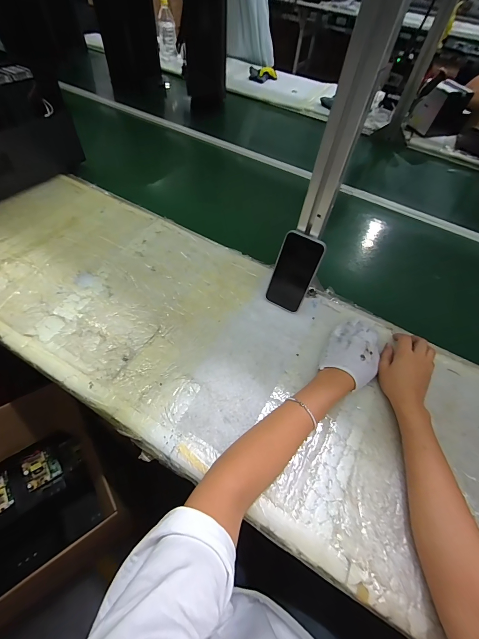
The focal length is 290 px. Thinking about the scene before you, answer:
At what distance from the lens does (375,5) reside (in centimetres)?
28.4

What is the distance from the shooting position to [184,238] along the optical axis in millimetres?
673

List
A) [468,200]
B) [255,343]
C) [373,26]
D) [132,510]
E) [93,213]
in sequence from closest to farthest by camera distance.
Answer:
[373,26], [255,343], [93,213], [132,510], [468,200]

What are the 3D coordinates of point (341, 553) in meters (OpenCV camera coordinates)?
(0.127, 0.292, 0.366)

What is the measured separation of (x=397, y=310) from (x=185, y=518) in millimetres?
869

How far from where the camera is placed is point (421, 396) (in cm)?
44.6

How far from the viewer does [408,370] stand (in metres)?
0.471

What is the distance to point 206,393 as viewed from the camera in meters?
0.470

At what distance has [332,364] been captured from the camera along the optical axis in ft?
1.579

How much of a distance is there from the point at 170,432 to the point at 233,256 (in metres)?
0.383

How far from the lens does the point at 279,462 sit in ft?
1.235

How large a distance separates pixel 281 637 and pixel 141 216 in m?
0.818

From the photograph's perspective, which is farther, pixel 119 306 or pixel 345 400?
pixel 119 306

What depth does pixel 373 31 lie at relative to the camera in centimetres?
29.6

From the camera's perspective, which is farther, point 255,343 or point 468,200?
point 468,200

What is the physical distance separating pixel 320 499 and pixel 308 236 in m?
0.395

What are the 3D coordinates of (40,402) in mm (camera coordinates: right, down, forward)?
(-583, 244, 861)

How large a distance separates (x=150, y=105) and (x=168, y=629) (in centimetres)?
154.6

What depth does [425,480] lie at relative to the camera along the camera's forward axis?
14.94 inches

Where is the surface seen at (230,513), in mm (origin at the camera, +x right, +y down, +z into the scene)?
(-10, 206, 312)

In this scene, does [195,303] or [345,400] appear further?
[195,303]

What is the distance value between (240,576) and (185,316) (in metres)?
0.480

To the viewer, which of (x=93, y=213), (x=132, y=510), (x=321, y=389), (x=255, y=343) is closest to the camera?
(x=321, y=389)
